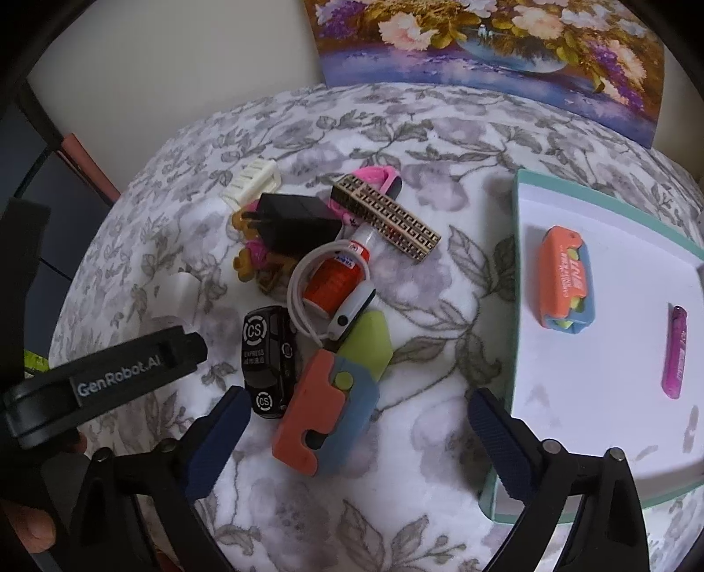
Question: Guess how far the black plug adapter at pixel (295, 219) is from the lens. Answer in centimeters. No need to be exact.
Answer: 16 centimeters, roughly.

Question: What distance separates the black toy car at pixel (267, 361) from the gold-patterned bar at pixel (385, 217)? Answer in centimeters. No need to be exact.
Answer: It comes to 12 centimeters.

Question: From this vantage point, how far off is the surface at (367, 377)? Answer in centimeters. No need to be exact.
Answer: Roughly 14 centimeters from the viewpoint.

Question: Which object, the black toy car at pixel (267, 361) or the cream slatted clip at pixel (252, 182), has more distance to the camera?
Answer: The cream slatted clip is farther.

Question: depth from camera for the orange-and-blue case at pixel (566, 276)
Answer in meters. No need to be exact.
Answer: Its depth is about 0.13 meters.

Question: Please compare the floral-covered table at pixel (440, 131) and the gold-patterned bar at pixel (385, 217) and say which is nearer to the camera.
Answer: the gold-patterned bar

